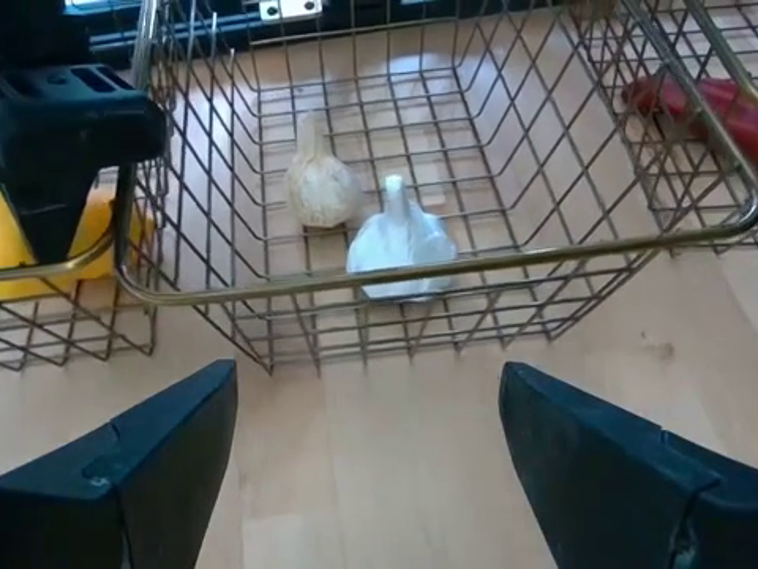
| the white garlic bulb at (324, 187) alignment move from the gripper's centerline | 0.5 inches to the left / 0.3 inches up. |
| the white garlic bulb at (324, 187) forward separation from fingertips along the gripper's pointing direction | 8.2 inches. |
